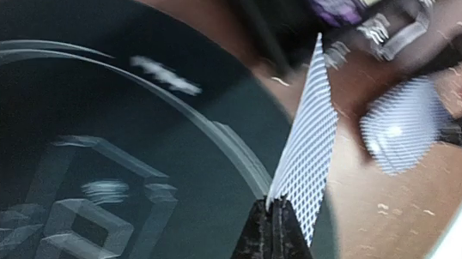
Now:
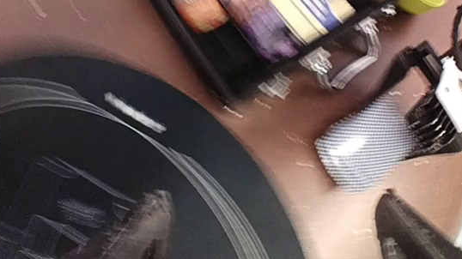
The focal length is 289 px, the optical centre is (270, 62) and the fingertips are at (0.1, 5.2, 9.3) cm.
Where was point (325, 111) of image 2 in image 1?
[369, 80]
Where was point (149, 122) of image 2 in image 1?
[181, 83]
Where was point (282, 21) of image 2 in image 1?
out of view
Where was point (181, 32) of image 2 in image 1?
out of view
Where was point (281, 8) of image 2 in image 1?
out of view
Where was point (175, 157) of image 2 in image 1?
[208, 125]
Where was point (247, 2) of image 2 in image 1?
out of view
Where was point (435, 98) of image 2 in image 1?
out of view
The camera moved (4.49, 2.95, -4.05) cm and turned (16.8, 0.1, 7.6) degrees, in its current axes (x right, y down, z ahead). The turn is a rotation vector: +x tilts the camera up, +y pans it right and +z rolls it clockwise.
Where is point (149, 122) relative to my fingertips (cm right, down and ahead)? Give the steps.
Match in image 1: (181, 83)
Lens distortion: large, but it has little effect on this depth
Corrected for the turn = (181, 83) rotated by (-16.8, -0.1, -7.6) degrees = (184, 185)
Shift in y = 185 − 122 = 63 px
Pixels from centre = 185 − 62 = 123 px
Depth = (focal length × move down − pixels from centre × move ahead) / shift = (289 × 2.95 − 123 × (-4.05)) / 63 = (852.55 − (-498.15)) / 63 = 1350.7 / 63 = 21.4 cm
Right of the camera ≈ -9.6 cm
Down from the camera ≈ 4.7 cm
Offset = (right, down, depth) − fingertips = (-9.6, 4.7, 21.4) − (0.1, 5.2, 9.3) = (-9.7, -0.5, 12.1) cm
Is that point where the fingertips would close? no
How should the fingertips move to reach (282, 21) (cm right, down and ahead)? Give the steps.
Match in image 1: out of view, so can't triangulate
Depth ≈ 27.3 cm
Right of the camera = (x − centre x) × depth / focal length = (282 − 270) × 27.3 / 289 = 1.1 cm
Down from the camera = (y − centre y) × depth / focal length = (21 − 62) × 27.3 / 289 = -3.9 cm
Offset = (right, down, depth) − fingertips = (1.1, -3.9, 27.3) − (0.1, 5.2, 9.3) = (1.0, -9.1, 18.0) cm
Is that point where the fingertips would close? no
